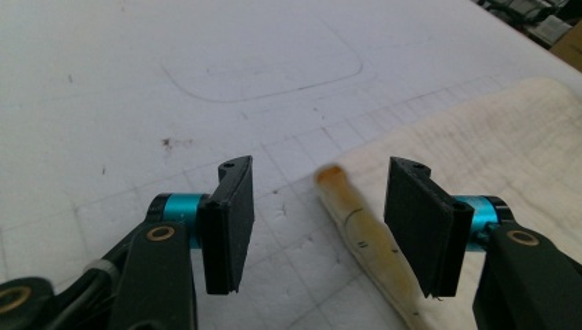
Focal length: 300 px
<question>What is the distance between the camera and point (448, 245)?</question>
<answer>The depth is 65 mm.</answer>
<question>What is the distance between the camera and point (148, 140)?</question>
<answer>The depth is 132 mm.</answer>
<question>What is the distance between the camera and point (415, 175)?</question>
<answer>The depth is 83 mm.</answer>
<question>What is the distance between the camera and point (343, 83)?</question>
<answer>The depth is 205 mm.</answer>
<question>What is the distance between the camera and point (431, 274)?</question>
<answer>The depth is 69 mm.</answer>
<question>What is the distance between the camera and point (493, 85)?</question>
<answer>The depth is 276 mm.</answer>
